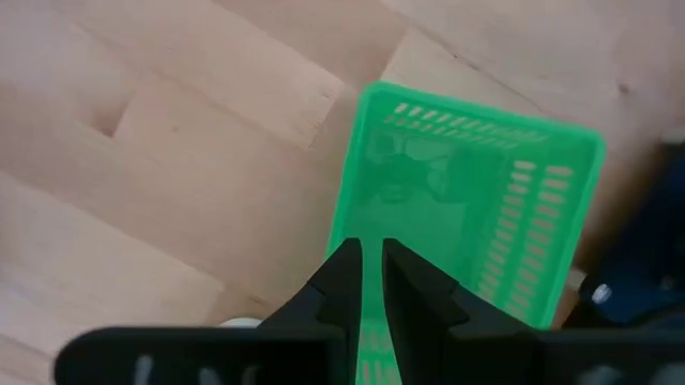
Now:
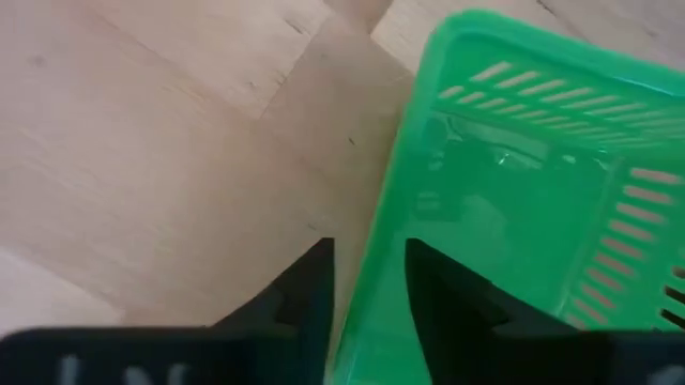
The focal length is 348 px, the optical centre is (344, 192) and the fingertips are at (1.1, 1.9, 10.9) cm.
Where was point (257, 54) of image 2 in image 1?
[304, 112]
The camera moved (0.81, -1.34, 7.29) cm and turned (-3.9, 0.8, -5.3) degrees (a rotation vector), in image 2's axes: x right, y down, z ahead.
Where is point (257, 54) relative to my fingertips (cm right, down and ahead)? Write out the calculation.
Match in image 1: (304, 112)
Lens distortion: small
With the camera's turn undone = (304, 112) rotated by (3.9, -0.8, 5.3) degrees = (307, 83)
Parallax in x = 307 - 257 = 50 px
Pixels from centre = 307 - 344 = -37 px
Depth = (focal length * move right - pixels from centre * move ahead) / parallax = (348 * 0.81 - (-37) * 7.29) / 50 = (281.88 - (-269.73)) / 50 = 551.61 / 50 = 11.0 cm
Right of the camera = (x - centre x) * depth / focal length = (257 - 344) * 11.0 / 348 = -2.8 cm
Down from the camera = (y - centre y) * depth / focal length = (54 - 192) * 11.0 / 348 = -4.4 cm
From the fingertips = (right, down, depth) - fingertips = (-2.8, -4.4, 11.0) - (1.1, 1.9, 10.9) = (-3.9, -6.3, 0.1) cm
If I closed now, would that point be between the fingertips? no
